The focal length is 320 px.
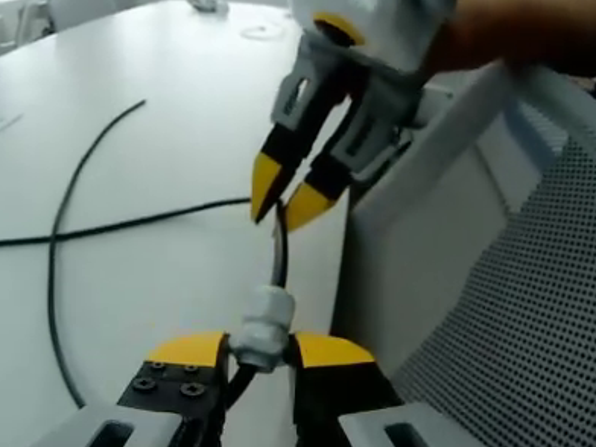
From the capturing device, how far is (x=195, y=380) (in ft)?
0.253

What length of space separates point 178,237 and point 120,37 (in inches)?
36.45

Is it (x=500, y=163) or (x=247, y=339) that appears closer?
(x=247, y=339)

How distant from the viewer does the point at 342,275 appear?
1.059 feet

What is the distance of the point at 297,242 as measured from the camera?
0.311m

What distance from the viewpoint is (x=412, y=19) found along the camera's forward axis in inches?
4.48

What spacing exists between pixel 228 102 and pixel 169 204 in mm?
271

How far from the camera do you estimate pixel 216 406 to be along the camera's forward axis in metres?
0.071

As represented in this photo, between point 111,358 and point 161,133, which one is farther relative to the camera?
point 161,133

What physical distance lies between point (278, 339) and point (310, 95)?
0.146m

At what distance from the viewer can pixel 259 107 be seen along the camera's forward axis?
51.4 cm

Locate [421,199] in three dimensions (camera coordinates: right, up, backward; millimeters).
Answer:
(110, 19, -270)

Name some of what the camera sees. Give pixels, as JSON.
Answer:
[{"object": "white cable gland", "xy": [263, 327]}]

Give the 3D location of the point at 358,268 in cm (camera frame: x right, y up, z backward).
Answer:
(5.9, -4.4, -31.1)

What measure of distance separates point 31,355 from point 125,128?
350 mm

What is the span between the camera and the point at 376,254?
0.976 feet

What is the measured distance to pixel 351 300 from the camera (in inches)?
11.60

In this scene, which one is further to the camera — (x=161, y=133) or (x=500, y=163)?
(x=161, y=133)
